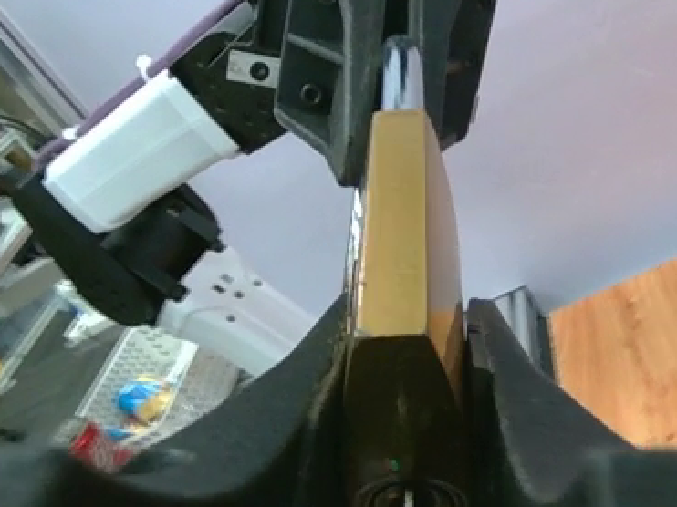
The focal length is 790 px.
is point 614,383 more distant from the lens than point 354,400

yep

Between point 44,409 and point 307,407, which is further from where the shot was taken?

point 44,409

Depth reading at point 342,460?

102 millimetres

